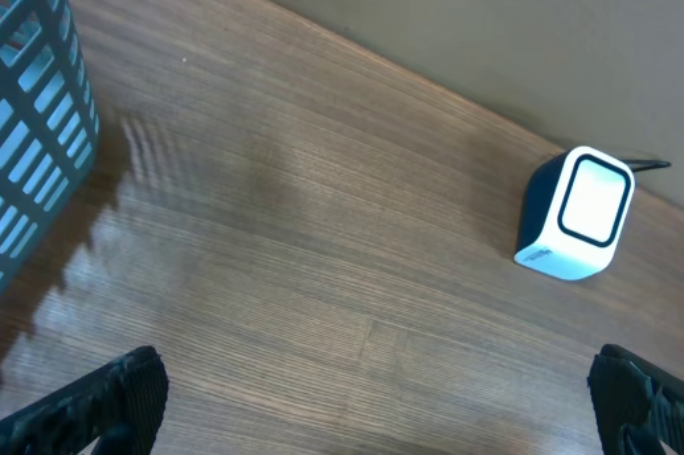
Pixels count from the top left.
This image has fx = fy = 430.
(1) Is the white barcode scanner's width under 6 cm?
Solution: no
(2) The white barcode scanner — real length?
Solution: around 13.9 cm
